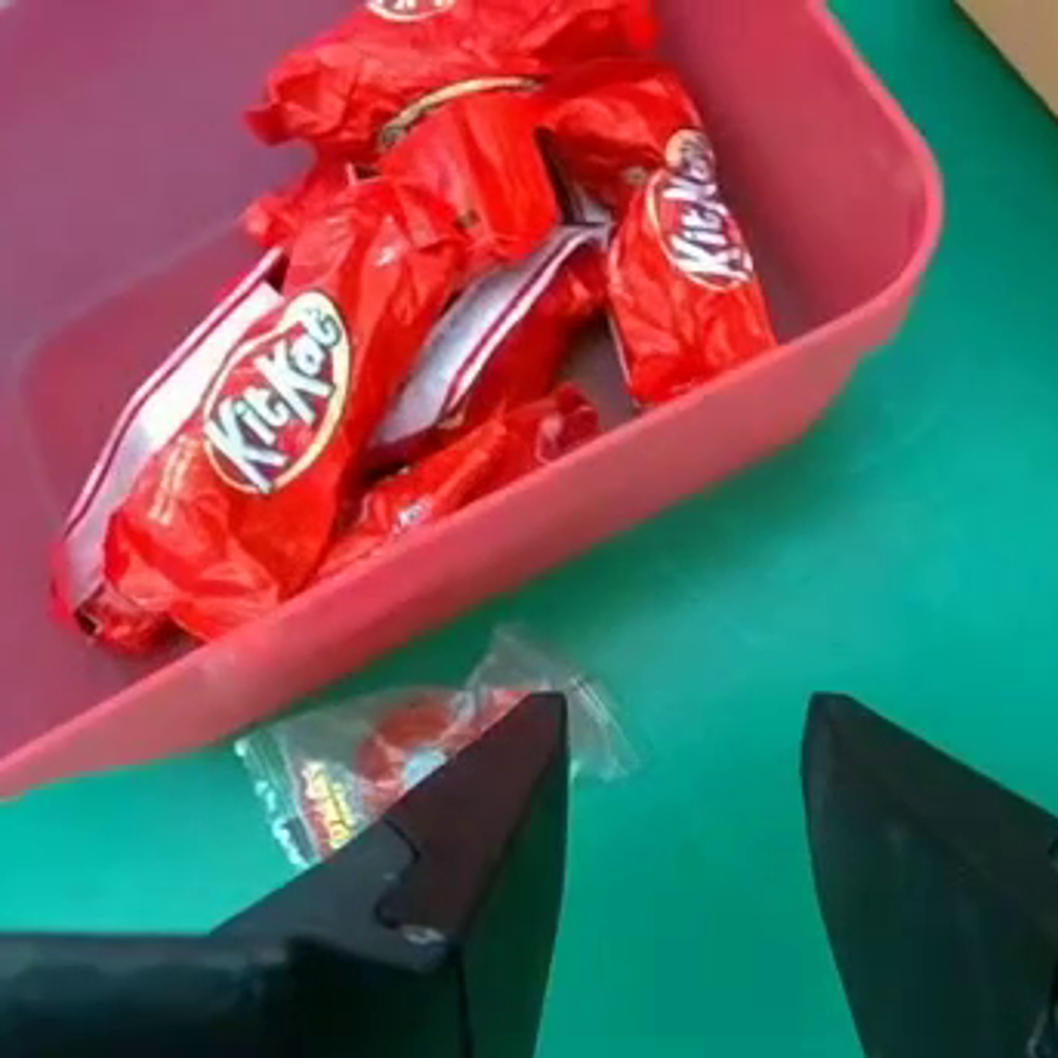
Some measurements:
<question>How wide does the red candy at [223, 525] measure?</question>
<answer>0.027 m</answer>
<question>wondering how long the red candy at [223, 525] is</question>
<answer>0.086 m</answer>
